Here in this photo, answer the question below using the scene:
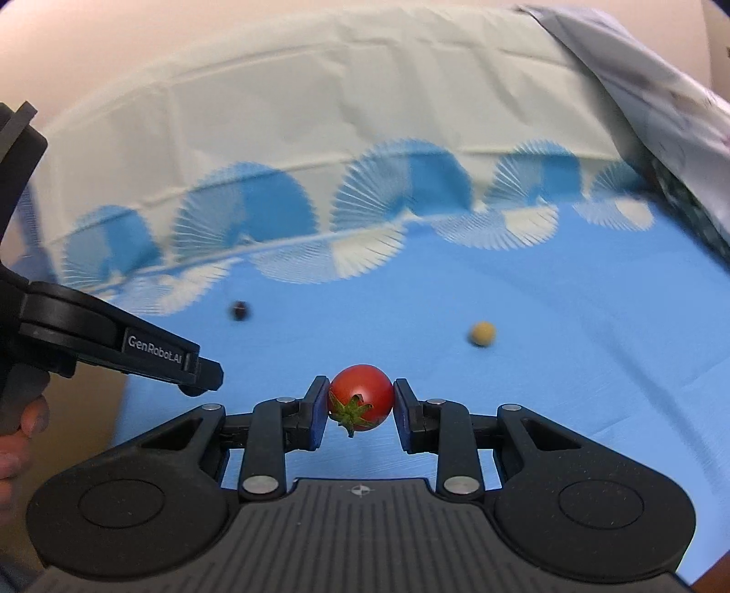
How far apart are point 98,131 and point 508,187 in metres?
0.814

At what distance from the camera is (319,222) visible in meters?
0.589

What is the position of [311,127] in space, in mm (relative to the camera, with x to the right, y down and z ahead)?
(-87, -304, 521)

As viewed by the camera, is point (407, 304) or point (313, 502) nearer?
point (313, 502)

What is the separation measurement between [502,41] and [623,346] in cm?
59.5

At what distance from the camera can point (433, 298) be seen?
430 mm

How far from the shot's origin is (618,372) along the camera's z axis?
282 millimetres

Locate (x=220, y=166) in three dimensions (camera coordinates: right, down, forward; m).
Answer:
(-0.246, -0.241, 0.520)

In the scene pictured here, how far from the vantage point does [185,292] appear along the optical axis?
1.684 ft

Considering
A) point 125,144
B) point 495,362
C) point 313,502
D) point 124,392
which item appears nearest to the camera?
point 313,502

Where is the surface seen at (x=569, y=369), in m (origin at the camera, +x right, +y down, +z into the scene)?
(0.213, 0.066, 0.302)

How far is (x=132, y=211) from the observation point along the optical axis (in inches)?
20.32

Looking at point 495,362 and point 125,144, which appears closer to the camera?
point 495,362

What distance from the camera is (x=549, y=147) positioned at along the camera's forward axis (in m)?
0.570

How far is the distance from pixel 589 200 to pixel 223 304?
0.749 meters

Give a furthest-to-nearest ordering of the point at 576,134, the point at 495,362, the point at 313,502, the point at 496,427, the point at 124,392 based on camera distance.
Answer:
1. the point at 576,134
2. the point at 124,392
3. the point at 495,362
4. the point at 496,427
5. the point at 313,502

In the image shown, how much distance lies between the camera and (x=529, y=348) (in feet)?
1.100

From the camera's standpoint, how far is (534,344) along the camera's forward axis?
339 mm

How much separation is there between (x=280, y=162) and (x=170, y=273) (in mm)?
288

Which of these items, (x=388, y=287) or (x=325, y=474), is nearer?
(x=325, y=474)

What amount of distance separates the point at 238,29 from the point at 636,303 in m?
0.777

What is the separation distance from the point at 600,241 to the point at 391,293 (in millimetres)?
388

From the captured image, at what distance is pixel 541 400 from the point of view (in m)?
0.281
